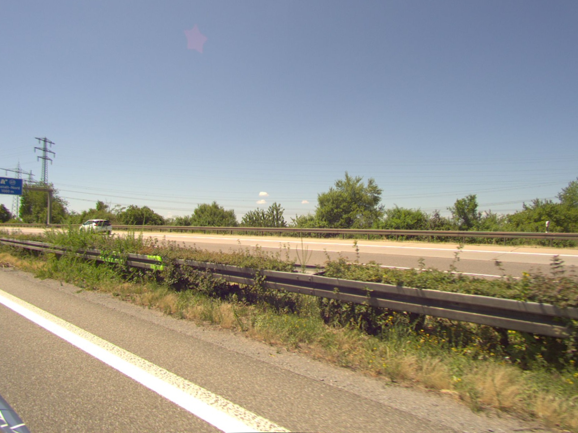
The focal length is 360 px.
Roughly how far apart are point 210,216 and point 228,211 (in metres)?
3.00

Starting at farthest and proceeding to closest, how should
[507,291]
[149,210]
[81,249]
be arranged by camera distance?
[149,210] > [81,249] > [507,291]

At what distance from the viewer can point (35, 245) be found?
13132 millimetres

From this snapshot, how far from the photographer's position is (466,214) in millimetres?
23960

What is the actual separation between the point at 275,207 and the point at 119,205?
1514 inches

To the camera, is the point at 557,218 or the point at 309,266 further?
the point at 557,218

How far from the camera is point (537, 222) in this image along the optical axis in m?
34.6

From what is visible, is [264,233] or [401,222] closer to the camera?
[401,222]

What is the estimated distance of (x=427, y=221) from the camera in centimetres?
2584

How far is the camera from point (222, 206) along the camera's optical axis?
43.9 metres

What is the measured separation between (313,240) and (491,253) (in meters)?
11.9

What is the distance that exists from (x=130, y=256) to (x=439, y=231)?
1827cm

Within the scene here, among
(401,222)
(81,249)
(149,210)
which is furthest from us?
(149,210)

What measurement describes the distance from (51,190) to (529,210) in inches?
2880

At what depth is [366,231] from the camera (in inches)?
970

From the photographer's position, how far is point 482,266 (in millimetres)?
11594

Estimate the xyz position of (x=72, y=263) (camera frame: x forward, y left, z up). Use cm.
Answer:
(1058, 649, -139)

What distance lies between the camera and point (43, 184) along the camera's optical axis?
6397 centimetres

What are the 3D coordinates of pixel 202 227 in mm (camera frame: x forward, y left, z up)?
(39877, 9611, -1146)

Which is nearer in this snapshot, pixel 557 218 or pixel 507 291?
pixel 507 291

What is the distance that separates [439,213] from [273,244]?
11.8 meters

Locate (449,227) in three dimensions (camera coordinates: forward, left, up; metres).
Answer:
(24.33, -10.63, -0.74)

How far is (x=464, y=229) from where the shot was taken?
950 inches
